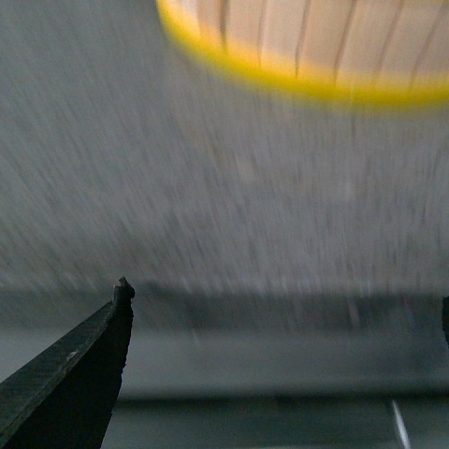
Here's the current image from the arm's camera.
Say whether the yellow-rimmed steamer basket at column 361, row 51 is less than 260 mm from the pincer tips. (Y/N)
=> Y.
